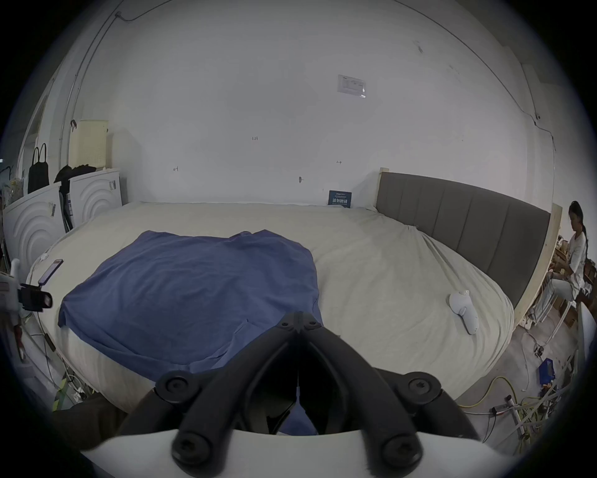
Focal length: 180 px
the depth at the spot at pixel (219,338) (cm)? 22.8 cm
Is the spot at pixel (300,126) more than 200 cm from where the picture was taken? no
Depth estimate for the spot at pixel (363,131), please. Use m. 1.106 m
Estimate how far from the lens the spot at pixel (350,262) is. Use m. 0.497 m
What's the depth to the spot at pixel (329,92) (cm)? 97.9 cm
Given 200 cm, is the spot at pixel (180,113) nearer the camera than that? yes
